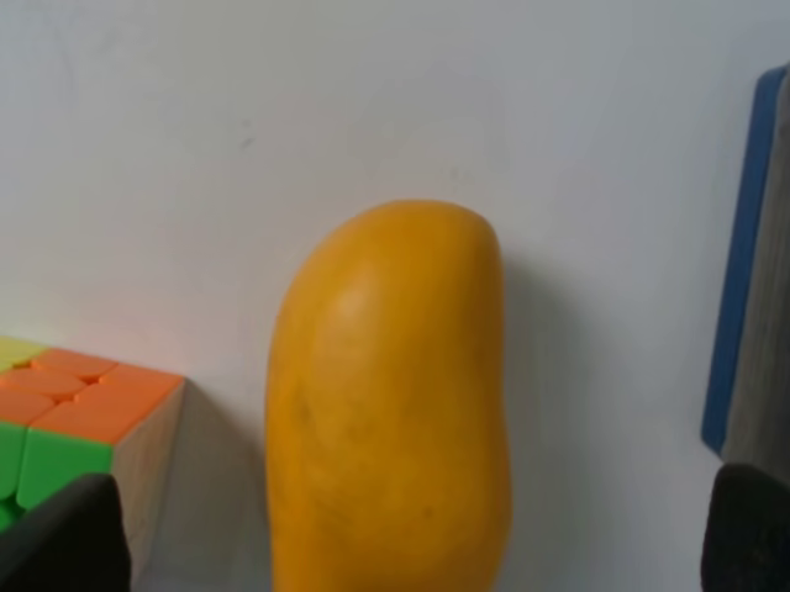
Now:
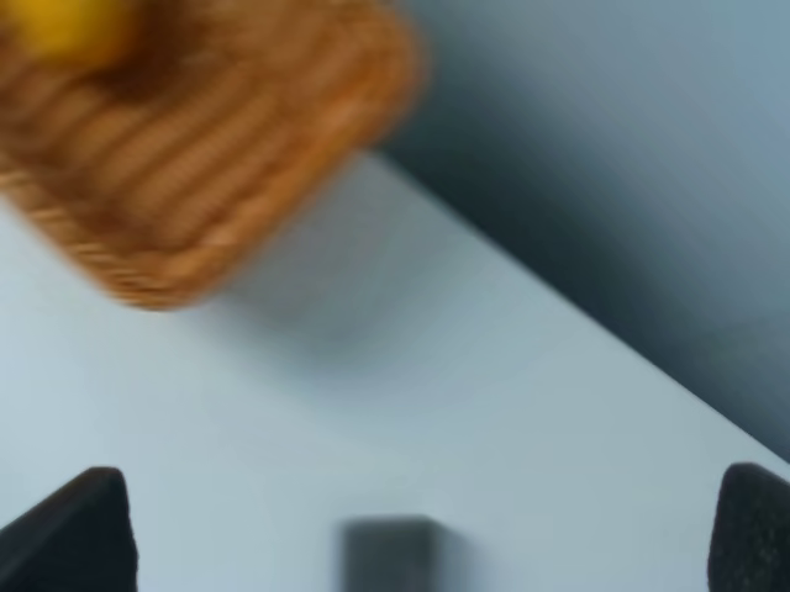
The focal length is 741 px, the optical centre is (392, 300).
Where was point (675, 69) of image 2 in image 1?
out of view
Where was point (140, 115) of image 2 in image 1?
out of view
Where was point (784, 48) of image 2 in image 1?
out of view
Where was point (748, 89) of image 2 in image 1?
out of view
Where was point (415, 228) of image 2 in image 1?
out of view
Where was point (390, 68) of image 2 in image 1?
out of view
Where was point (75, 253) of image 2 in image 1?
out of view
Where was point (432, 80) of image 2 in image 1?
out of view
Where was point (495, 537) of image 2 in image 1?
out of view
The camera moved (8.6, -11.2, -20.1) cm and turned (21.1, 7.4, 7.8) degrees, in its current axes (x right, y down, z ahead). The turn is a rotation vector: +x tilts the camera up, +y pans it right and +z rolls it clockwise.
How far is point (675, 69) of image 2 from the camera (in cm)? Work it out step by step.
In image 1: out of view, so can't triangulate
Depth by eye ≈ 41.3 cm
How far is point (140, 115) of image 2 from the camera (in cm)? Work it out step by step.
In image 1: out of view, so can't triangulate
Depth by eye ≈ 45.3 cm
